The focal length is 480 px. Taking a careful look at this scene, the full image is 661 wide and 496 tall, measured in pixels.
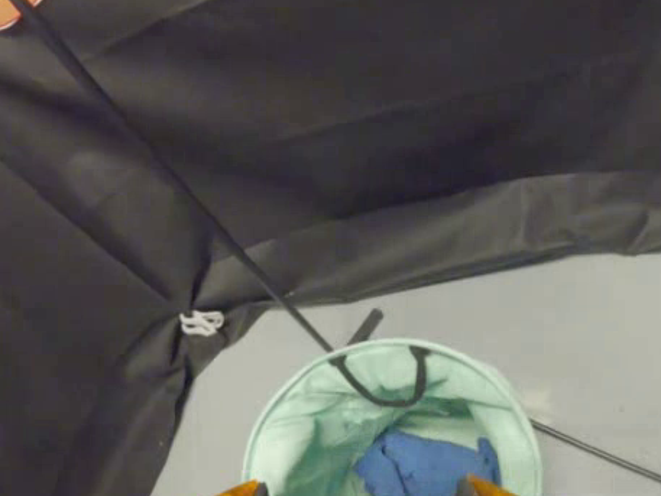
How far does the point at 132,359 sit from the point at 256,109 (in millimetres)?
812

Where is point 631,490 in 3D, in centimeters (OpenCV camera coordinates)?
(55.9, 49.3, 60.9)

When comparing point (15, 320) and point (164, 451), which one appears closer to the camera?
point (15, 320)

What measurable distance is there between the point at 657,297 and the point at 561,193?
351 mm

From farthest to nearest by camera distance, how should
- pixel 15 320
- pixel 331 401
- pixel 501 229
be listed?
1. pixel 501 229
2. pixel 15 320
3. pixel 331 401

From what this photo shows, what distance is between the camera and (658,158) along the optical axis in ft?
2.627

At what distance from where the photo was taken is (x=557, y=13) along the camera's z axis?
611mm

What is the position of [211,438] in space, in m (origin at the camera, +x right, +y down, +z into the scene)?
(-0.330, 0.573, 1.122)

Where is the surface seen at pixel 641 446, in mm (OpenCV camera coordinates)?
(592, 408, 655)

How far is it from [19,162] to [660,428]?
151.4 cm

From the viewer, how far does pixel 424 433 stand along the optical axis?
77.4 cm

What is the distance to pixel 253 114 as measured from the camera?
34.34 inches

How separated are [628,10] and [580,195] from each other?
52.2 cm

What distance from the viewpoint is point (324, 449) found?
2.322 feet

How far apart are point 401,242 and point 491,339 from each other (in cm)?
36.9

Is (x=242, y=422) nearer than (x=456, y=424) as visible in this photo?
No

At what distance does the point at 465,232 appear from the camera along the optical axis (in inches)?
44.67

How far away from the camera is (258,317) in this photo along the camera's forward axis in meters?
1.320

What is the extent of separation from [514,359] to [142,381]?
981 millimetres

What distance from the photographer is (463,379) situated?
1.922ft

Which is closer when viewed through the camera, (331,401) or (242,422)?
(331,401)

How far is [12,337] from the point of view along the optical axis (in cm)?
85.8

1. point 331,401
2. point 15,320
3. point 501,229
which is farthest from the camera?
point 501,229
